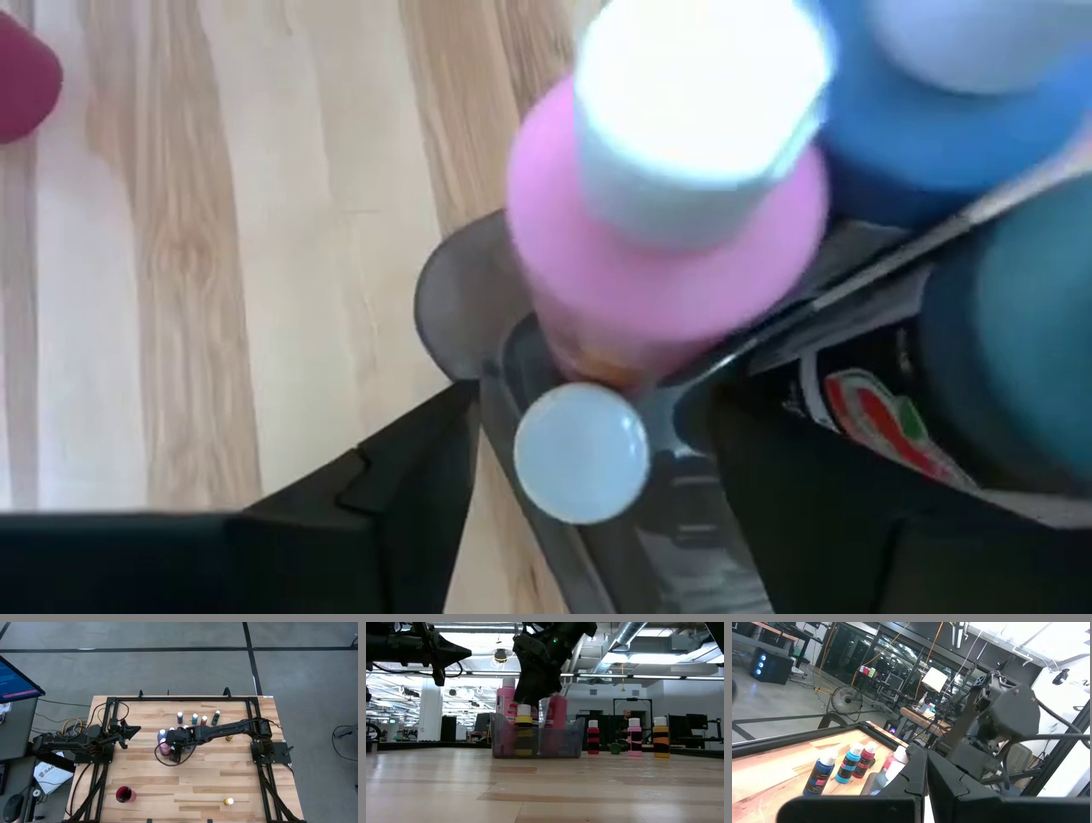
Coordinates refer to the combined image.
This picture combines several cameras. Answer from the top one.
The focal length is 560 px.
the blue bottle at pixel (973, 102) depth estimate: 7.1 cm
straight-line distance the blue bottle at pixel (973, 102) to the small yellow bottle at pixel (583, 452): 8.5 cm
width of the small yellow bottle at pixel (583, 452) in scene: 2.8 cm
